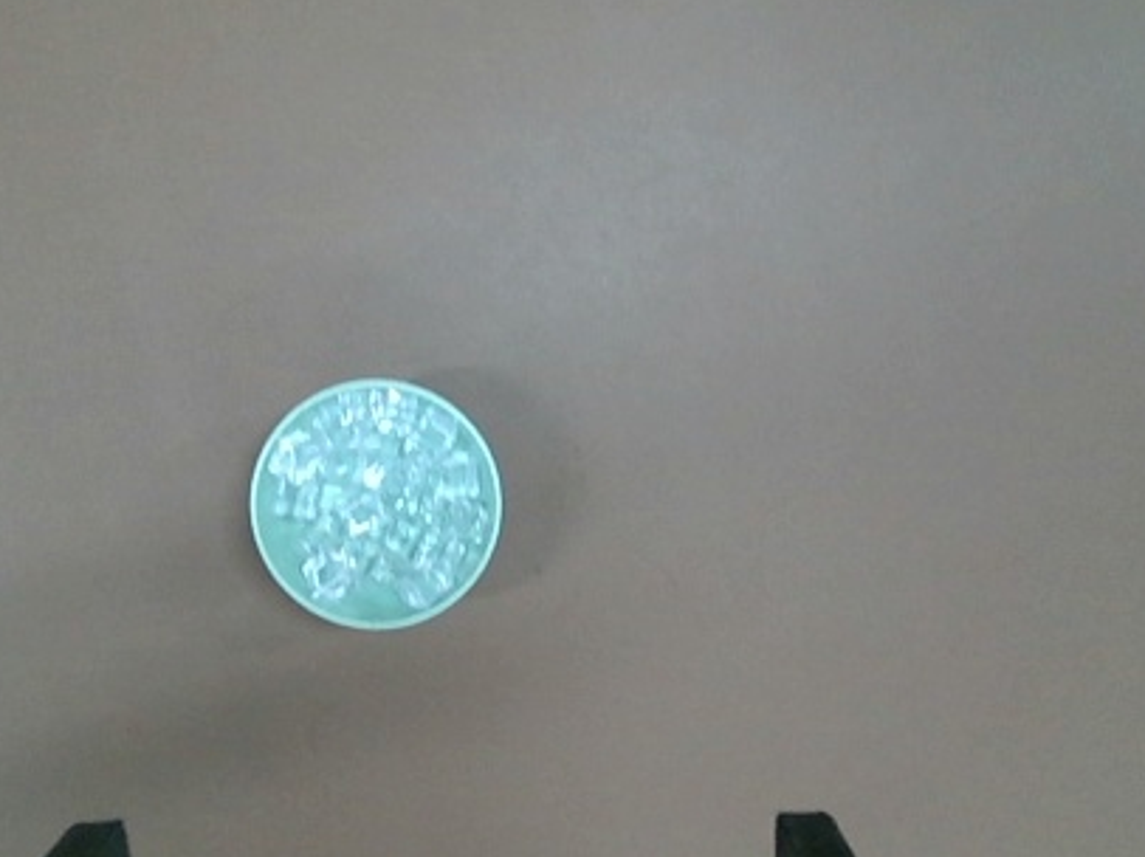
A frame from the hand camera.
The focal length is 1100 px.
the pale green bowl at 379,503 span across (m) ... 0.137
